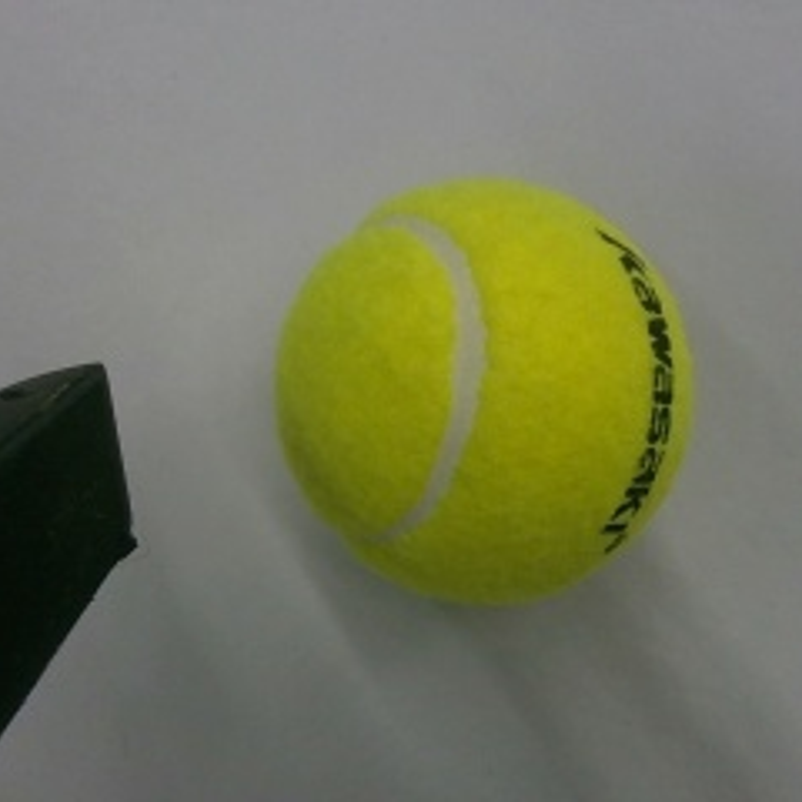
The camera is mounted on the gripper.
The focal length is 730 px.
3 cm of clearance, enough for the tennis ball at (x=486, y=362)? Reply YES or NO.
NO

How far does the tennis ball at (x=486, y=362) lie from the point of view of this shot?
about 9.2 cm

